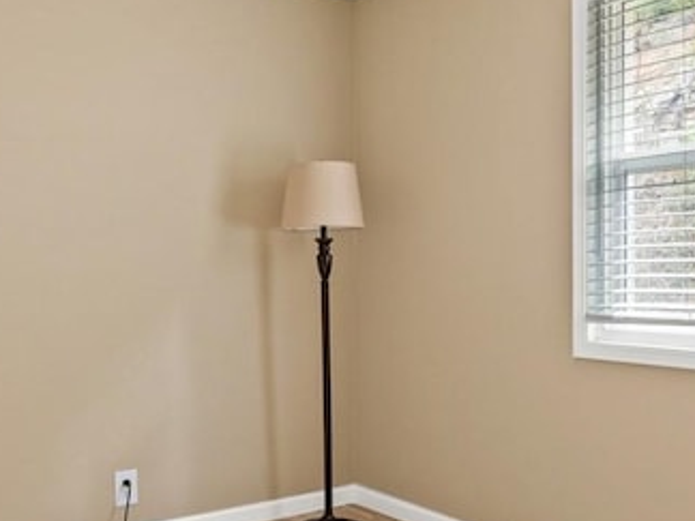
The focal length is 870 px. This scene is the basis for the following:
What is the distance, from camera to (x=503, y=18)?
3267 millimetres

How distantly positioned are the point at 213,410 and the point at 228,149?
1096mm

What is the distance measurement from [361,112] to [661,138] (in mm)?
1577

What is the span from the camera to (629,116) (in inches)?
113

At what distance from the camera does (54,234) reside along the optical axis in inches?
127

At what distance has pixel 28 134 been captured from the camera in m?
3.17

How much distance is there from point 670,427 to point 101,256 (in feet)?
6.91

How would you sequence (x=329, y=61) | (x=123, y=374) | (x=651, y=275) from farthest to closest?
(x=329, y=61), (x=123, y=374), (x=651, y=275)

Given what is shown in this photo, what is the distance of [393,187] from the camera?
12.5 feet

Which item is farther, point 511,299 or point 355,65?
point 355,65

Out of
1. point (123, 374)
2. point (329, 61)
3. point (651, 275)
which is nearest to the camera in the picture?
point (651, 275)

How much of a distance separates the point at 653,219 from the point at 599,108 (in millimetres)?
424

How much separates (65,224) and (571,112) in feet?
6.16

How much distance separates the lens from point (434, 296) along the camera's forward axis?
360 centimetres

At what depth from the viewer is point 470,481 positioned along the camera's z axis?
3421 mm

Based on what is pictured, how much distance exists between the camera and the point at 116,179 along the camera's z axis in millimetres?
3367

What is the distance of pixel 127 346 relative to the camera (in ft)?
11.1

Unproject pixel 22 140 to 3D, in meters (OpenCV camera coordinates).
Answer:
(-1.18, -0.44, 3.16)

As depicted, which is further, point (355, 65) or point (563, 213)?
point (355, 65)

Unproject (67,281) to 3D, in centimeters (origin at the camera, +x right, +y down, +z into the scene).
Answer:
(-105, 8, 325)

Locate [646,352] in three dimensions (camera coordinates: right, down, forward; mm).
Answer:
(934, 288, 2725)

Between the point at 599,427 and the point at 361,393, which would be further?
the point at 361,393

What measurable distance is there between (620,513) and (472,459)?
2.33 ft
